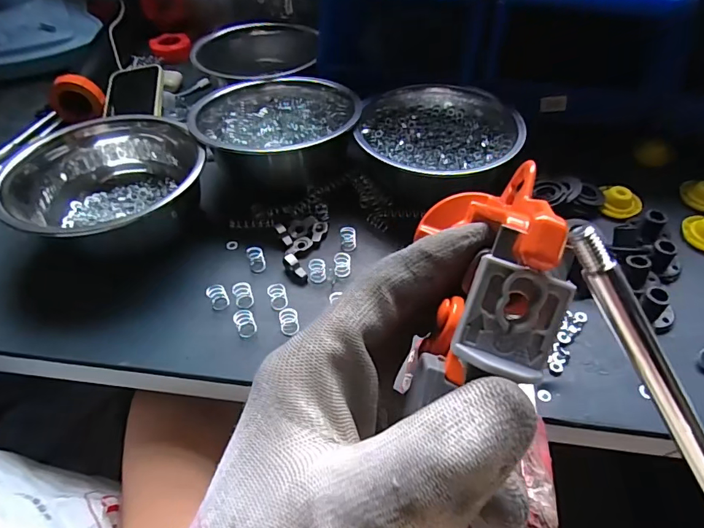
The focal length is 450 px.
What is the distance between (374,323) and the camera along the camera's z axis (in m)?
0.140

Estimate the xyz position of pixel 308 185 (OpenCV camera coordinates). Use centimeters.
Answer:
(-4.7, -8.7, 49.5)

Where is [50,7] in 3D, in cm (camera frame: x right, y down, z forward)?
(-52.2, -44.5, 79.2)

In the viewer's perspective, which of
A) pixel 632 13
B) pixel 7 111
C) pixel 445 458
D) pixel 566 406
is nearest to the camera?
pixel 445 458

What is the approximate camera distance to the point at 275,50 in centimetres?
64.6

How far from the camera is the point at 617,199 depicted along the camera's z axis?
0.474 metres

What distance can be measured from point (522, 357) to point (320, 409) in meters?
0.058

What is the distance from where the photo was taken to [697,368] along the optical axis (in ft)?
1.172

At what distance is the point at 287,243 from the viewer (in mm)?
457

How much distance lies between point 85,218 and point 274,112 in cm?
24.5

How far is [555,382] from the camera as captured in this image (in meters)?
0.354

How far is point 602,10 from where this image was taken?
495mm

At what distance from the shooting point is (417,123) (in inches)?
21.58

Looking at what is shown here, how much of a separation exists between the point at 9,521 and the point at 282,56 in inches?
23.41

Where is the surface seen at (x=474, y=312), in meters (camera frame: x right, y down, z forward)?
(0.032, 0.012, 0.114)

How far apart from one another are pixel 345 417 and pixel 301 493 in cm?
2.4

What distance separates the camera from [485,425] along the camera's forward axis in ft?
0.320

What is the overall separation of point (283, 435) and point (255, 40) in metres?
0.646

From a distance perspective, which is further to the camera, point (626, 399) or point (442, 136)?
point (442, 136)

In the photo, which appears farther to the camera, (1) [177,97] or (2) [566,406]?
(1) [177,97]

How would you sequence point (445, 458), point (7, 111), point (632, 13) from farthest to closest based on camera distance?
point (7, 111), point (632, 13), point (445, 458)

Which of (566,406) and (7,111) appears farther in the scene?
(7,111)

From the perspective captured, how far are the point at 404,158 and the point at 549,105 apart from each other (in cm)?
19.8
